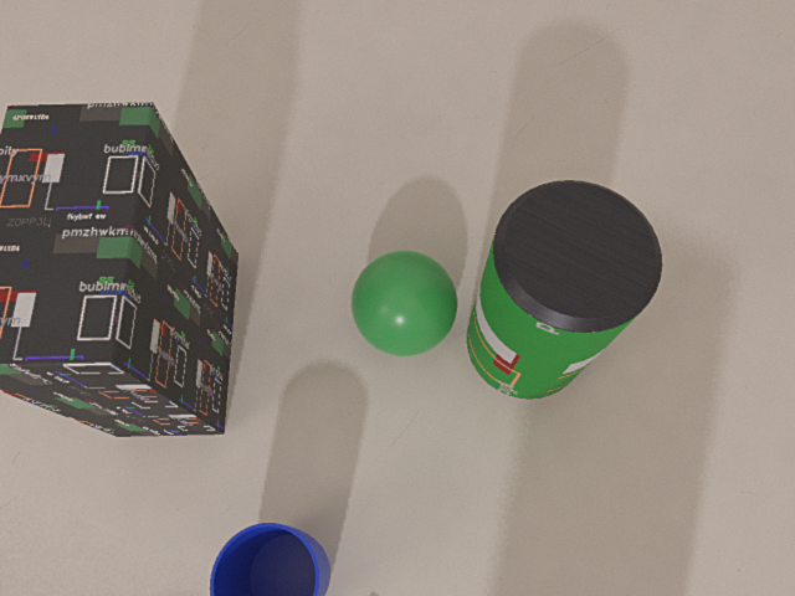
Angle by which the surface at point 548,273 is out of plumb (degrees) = 90°
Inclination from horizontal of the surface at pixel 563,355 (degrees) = 90°
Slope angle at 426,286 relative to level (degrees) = 24°
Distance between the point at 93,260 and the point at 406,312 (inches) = 5.6 in
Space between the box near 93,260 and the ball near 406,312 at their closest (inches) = 2.8 in
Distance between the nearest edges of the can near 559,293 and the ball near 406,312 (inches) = 0.3 in
